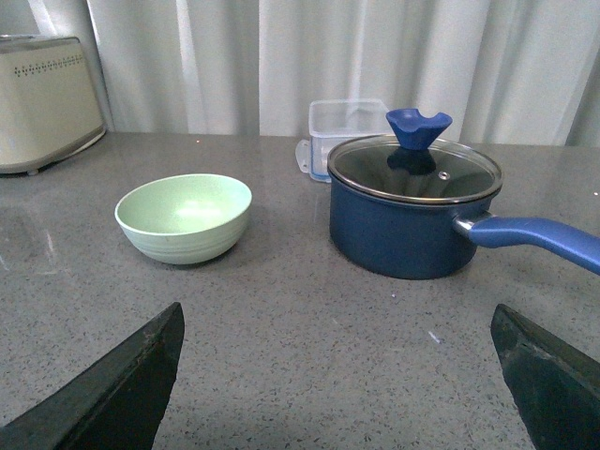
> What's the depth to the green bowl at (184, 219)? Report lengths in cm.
Looks like 42.6 centimetres.
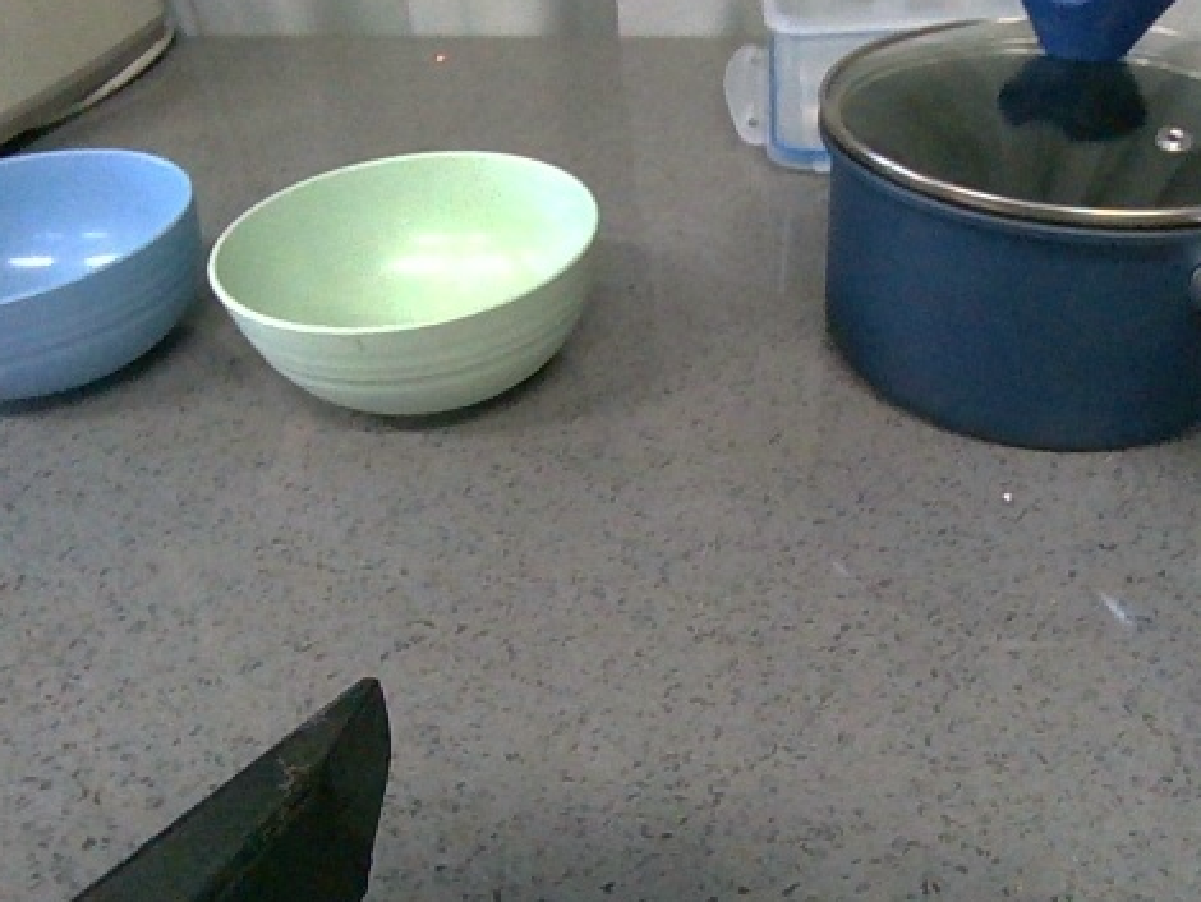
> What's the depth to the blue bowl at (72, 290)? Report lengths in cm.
Looks like 32.9 centimetres.
